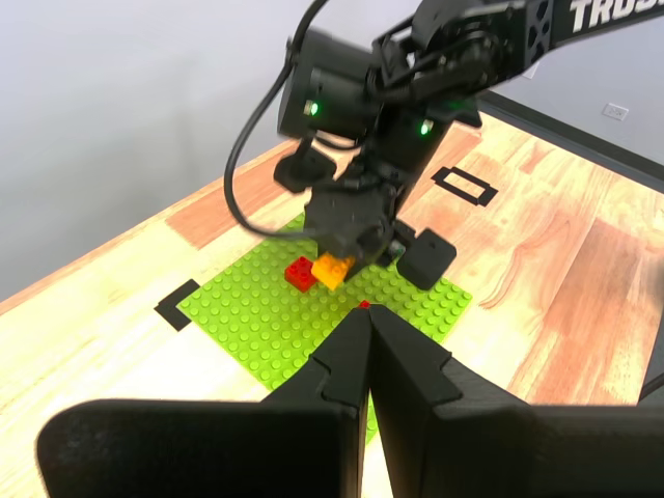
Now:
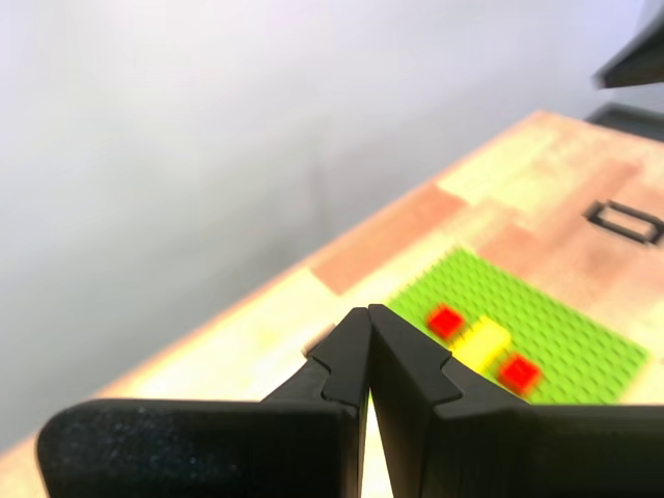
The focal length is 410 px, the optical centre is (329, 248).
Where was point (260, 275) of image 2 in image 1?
[117, 230]
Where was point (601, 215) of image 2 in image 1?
[446, 179]
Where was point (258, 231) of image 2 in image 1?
[113, 181]
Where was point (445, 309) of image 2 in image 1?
[305, 263]
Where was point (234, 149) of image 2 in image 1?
[80, 83]
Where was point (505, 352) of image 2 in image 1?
[356, 299]
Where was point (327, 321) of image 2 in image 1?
[185, 276]
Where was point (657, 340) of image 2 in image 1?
[478, 286]
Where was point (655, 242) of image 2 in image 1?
[484, 204]
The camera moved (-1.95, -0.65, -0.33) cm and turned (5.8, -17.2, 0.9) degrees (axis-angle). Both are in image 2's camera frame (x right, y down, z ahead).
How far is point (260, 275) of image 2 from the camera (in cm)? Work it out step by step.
In image 1: (117, 230)
Lens distortion: small
With the camera's turn undone = (117, 230) rotated by (-5.8, 17.2, -0.9) degrees = (256, 274)
Parallax in x = 256 - 260 = -4 px, too small to triangulate
Estimated depth ≈ 128.9 cm
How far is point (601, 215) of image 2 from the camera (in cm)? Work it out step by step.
In image 1: (446, 179)
Lens distortion: small
With the camera's turn undone = (446, 179) rotated by (-5.8, 17.2, -0.9) degrees = (593, 211)
Parallax in x = 593 - 601 = -8 px, too small to triangulate
Estimated depth ≈ 60.5 cm
